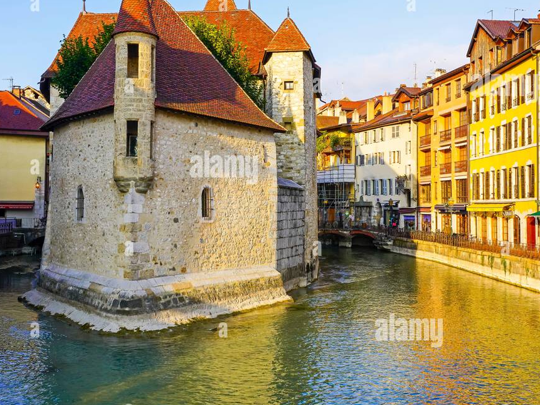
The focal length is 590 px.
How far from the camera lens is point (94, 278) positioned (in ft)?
67.8

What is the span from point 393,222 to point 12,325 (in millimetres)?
44275

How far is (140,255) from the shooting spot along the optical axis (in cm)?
1967

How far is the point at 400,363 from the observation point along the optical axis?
1675 cm

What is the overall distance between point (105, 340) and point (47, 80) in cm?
2293

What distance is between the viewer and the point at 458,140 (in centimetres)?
4725

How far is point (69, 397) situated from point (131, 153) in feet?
31.7

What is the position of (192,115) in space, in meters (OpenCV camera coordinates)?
(-2.86, -3.22, 21.69)

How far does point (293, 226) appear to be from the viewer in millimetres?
28673

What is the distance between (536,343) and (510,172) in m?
21.6

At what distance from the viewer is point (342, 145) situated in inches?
2641

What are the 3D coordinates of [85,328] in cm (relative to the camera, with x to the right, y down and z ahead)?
(-607, 416, 1907)

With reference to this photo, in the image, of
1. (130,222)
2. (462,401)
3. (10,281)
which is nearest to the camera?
(462,401)

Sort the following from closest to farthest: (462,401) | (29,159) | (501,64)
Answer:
(462,401) → (501,64) → (29,159)

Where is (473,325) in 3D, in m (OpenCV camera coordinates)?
(7.21, 4.39, 21.75)

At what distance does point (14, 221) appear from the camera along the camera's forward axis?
47596 mm

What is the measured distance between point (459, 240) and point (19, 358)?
31.0 meters

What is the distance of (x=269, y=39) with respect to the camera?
3636 centimetres

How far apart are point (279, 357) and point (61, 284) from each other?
9904 millimetres

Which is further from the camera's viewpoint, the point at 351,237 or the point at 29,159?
the point at 351,237

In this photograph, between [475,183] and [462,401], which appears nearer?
[462,401]

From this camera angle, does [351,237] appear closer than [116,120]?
No

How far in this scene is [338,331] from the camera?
2040cm
